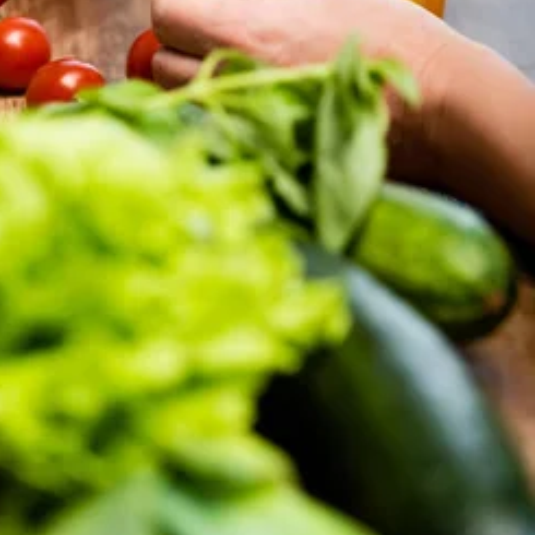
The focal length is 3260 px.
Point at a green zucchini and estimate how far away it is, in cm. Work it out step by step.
Location: (440, 260)
Opposite edges: (372, 208), (507, 313)
Size in pixels = sqrt((507 - 372)^2 + (313 - 208)^2) = 171 px
True size ≈ 5.3 cm
Distance = focal length * true size / size in pixels = 3260 * 5.3 / 171 = 101.0 cm
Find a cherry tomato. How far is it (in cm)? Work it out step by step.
Location: (62, 81)
Opposite edges: (27, 92), (97, 70)
Size in pixels = sqrt((97 - 27)^2 + (92 - 70)^2) = 73 px
True size ≈ 2.7 cm
Distance = focal length * true size / size in pixels = 3260 * 2.7 / 73 = 120.6 cm
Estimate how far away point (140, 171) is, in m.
0.912
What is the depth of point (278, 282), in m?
0.921
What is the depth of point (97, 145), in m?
0.917
